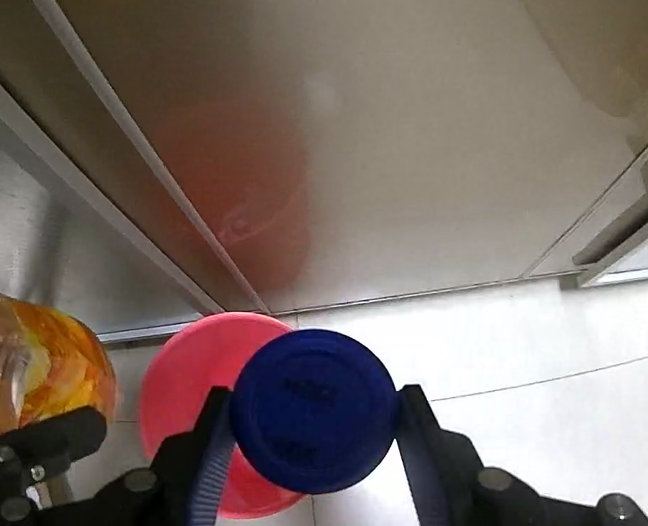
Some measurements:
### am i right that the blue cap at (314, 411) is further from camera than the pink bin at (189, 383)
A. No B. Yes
A

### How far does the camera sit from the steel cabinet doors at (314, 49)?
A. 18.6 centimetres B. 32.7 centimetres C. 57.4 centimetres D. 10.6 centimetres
A

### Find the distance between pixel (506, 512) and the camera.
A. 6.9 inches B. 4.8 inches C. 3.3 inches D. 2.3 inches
D

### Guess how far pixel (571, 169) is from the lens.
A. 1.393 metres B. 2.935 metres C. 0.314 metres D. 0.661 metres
C

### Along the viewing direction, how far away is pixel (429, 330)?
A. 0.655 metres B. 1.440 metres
A

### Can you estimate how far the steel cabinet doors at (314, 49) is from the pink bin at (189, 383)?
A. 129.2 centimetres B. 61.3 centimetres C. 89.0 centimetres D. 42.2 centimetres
D

